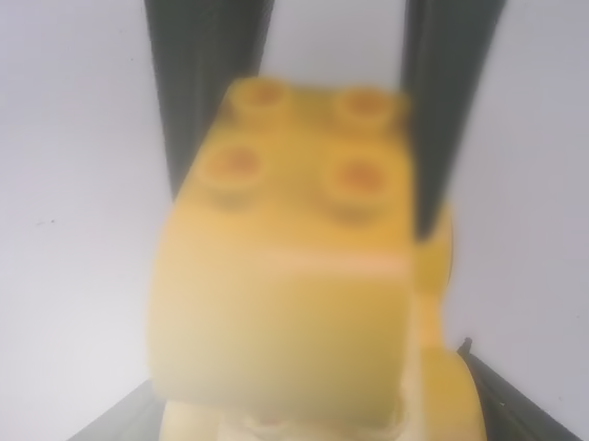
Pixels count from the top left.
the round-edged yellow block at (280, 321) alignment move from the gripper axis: 1 cm left and 4 cm up
